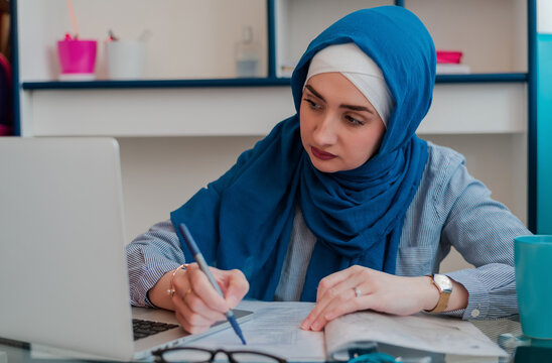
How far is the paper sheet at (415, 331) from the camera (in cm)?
74.9
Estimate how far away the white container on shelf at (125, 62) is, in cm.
222.9
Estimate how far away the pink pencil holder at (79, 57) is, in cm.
219.3
